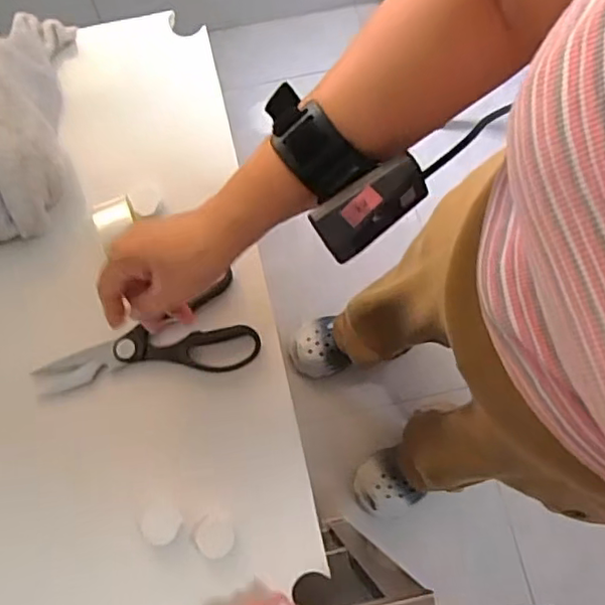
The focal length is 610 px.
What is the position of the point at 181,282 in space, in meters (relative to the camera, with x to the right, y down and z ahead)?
(-0.079, -0.013, 0.392)

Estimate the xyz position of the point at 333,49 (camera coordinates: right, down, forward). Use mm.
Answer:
(72, -614, 1503)

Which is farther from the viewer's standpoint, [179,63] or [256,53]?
[256,53]

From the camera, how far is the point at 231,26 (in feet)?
4.82

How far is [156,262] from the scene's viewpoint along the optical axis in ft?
1.27

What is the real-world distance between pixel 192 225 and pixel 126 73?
0.31 meters

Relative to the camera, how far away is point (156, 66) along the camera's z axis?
61.3cm

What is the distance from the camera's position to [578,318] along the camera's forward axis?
26.2 centimetres

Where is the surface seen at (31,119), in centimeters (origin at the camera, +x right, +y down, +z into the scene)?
(-23.9, -16.1, 52.9)

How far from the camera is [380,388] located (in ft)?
4.18

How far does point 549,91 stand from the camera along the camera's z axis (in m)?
0.24

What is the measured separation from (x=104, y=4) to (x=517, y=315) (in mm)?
1299

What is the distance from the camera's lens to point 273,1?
143.0cm

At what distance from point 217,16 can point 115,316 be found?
1206 millimetres

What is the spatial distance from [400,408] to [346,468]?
16.7 cm

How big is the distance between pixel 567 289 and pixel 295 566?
0.32 metres

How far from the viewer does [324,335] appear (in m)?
1.21

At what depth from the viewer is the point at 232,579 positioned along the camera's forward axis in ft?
1.53

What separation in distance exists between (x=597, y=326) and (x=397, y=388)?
1041 millimetres
